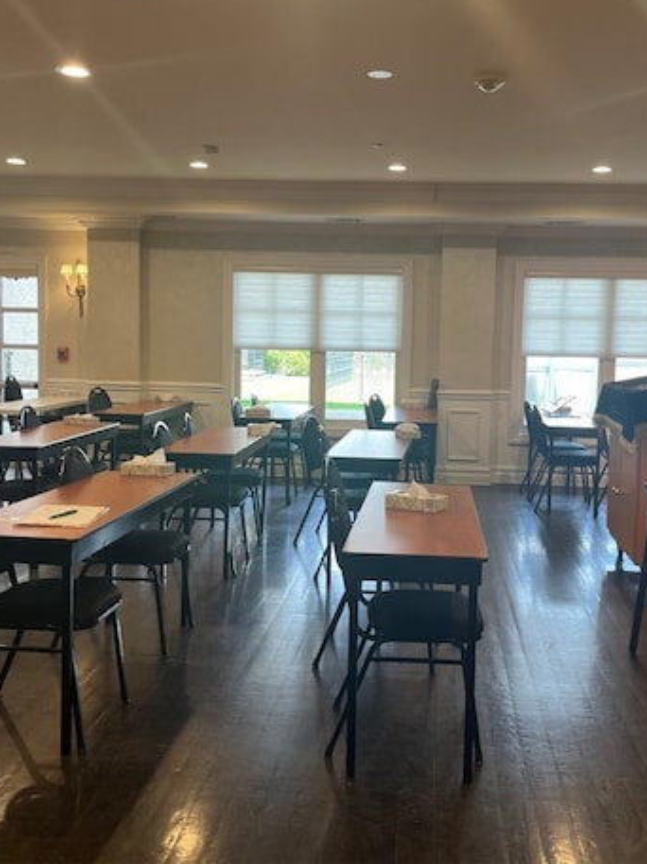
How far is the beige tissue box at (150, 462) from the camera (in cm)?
405.5
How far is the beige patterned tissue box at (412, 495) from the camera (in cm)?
336.9
